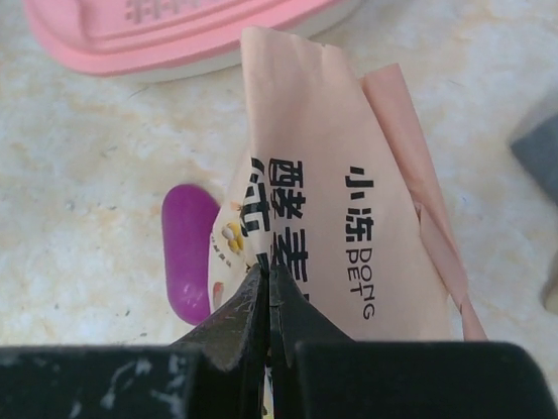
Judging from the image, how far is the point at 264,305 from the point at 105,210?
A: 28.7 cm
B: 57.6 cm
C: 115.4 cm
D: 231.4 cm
A
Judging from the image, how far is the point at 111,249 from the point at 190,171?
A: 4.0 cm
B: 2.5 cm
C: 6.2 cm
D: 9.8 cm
D
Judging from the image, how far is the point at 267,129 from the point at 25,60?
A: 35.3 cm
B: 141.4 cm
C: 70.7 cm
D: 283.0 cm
A
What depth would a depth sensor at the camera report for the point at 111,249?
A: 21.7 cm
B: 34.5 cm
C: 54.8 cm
B
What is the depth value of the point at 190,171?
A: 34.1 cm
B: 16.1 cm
A
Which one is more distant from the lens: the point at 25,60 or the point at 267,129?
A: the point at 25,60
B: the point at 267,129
A
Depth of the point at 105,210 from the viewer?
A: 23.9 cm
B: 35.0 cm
B
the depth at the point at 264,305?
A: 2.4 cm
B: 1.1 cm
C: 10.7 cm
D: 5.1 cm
C
